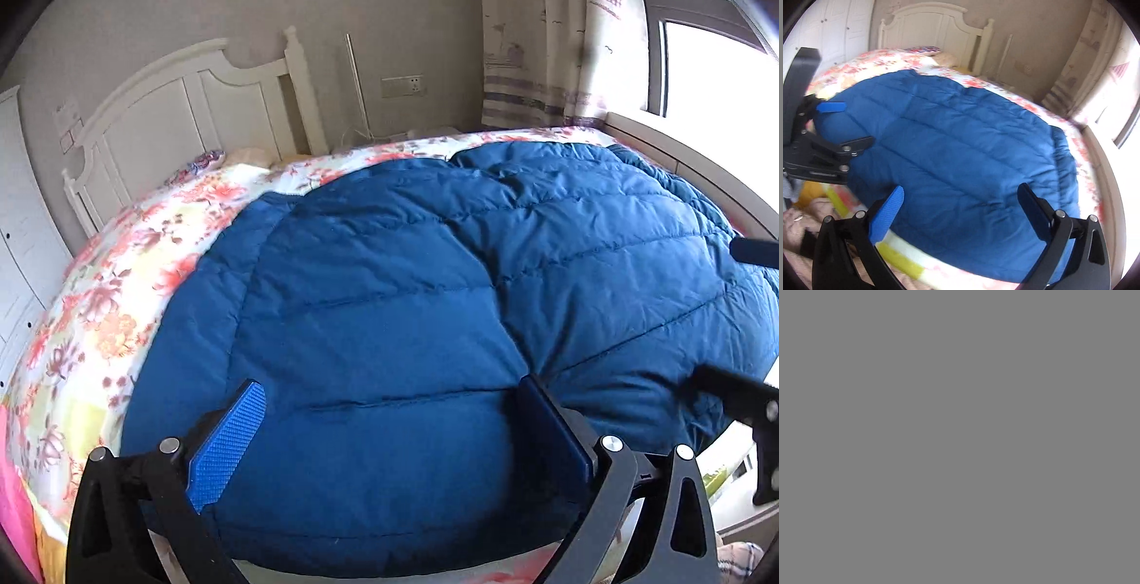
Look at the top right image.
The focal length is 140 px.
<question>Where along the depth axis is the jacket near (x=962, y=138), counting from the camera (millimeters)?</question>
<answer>168 mm</answer>
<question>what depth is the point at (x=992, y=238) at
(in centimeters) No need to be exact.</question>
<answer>11 cm</answer>
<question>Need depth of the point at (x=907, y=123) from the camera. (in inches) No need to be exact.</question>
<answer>7 in</answer>
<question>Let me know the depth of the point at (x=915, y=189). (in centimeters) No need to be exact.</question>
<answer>13 cm</answer>
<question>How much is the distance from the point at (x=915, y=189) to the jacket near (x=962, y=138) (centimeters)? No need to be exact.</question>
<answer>8 cm</answer>
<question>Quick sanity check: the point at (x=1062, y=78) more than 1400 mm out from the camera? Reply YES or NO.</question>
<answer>NO</answer>
